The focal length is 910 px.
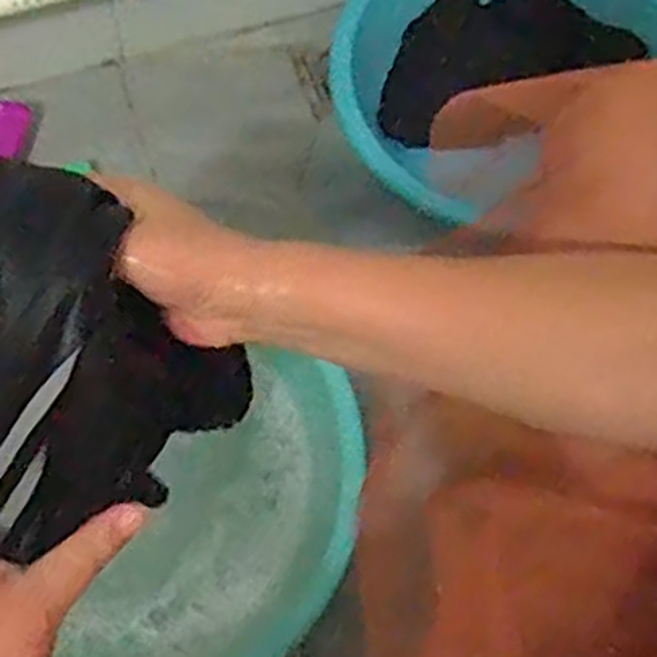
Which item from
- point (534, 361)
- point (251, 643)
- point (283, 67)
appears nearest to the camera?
point (534, 361)

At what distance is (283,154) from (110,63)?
0.704 feet

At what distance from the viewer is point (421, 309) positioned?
419mm

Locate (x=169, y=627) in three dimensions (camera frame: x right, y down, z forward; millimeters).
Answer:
(-127, 236, 712)

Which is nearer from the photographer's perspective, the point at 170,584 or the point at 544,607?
the point at 544,607

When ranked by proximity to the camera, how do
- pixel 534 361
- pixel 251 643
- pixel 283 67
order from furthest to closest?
pixel 283 67
pixel 251 643
pixel 534 361

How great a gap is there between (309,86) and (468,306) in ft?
2.03

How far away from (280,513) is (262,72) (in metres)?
0.50

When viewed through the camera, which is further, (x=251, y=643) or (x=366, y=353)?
(x=251, y=643)

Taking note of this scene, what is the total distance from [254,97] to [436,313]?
0.63 m

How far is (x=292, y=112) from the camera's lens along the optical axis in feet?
3.19

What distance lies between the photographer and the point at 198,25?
101.2cm

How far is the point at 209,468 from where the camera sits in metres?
0.77

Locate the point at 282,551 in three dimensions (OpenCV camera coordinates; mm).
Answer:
(-38, 180, 736)

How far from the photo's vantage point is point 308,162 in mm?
944

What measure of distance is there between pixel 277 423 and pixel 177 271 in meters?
0.37

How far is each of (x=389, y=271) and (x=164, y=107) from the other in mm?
617

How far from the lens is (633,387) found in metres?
0.39

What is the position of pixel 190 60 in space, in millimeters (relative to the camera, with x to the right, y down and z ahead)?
(-154, -295, 993)

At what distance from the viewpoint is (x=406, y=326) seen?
0.42 m

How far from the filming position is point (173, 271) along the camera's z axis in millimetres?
420

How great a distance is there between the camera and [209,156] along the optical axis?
0.96 metres

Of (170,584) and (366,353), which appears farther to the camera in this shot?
(170,584)
